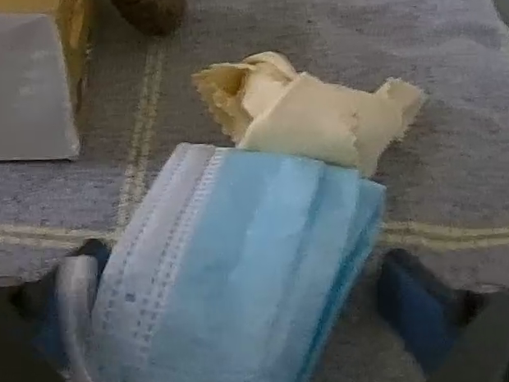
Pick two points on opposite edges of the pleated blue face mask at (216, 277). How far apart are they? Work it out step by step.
Real size ≈ 5.1 cm
Opposite edges: (124, 233), (330, 331)
Apparent size = √((330 − 124)² + (331 − 233)²) = 228 px
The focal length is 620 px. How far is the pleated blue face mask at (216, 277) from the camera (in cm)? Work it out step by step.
Depth = focal length × real size ÷ apparent size = 620 × 5.1 ÷ 228 = 13.9 cm
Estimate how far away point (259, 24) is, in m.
0.236
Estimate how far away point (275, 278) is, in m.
0.128
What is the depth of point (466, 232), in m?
0.176
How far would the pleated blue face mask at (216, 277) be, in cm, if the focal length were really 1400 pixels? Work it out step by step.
Depth = focal length × real size ÷ apparent size = 1400 × 5.1 ÷ 228 = 31.3 cm
